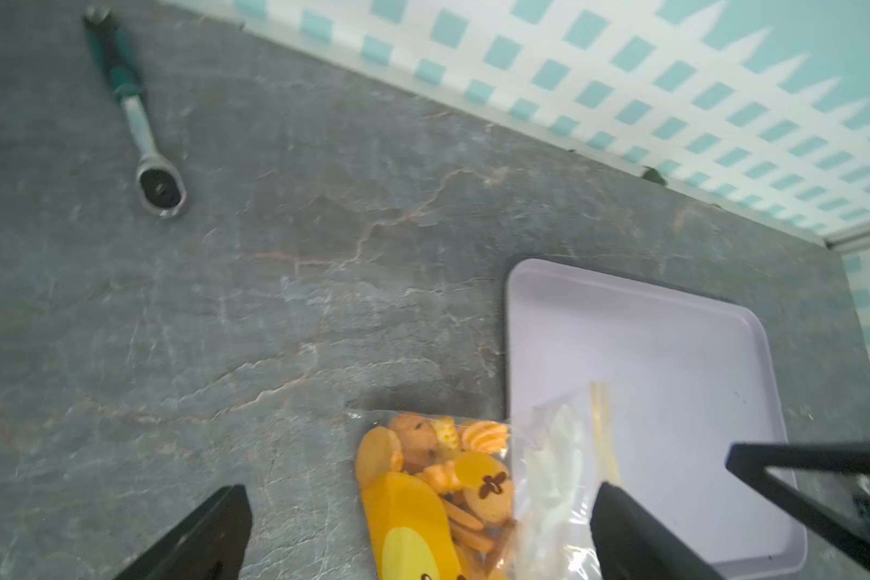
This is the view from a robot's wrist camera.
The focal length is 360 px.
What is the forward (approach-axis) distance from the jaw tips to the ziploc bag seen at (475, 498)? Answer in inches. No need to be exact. roughly 3 inches
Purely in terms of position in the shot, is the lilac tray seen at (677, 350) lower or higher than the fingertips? higher
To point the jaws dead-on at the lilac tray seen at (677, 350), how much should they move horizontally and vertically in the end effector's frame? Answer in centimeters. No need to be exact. right by 29 centimeters, down by 14 centimeters
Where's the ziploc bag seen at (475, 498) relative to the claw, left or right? right
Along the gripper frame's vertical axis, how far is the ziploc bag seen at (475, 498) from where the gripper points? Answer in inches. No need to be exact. down by 5 inches
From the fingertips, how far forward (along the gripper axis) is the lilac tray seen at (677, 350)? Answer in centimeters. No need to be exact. roughly 28 centimeters
